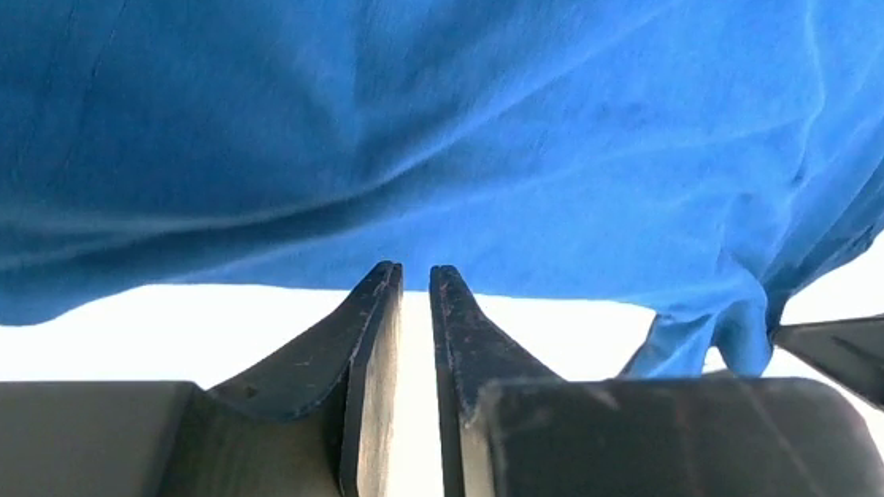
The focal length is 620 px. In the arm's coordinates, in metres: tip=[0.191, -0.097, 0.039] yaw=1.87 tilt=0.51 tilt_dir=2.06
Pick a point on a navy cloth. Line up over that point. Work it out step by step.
Navy cloth: pixel (564, 54)
Where the gripper would land: (362, 191)
Offset right in the image: about 0.059 m
Offset up in the image: about 0.028 m
Image right, in the arm's axes = (cos(yaw), sin(yaw)) = (cos(1.87), sin(1.87)) = (-0.295, 0.956)
Image up, in the arm's axes = (-sin(yaw), cos(yaw)) = (-0.956, -0.295)
Move = offset right * image right + offset up * image up = 0.059 * (-0.295, 0.956) + 0.028 * (-0.956, -0.295) = (-0.044, 0.048) m
Goal = tip + move = (0.191, -0.097) + (-0.044, 0.048) = (0.147, -0.049) m
Distance to move = sqrt((-0.044)^2 + 0.048^2) = 0.065 m
Lined up before moving (within 0.02 m)? 0.065 >= 0.02, so no
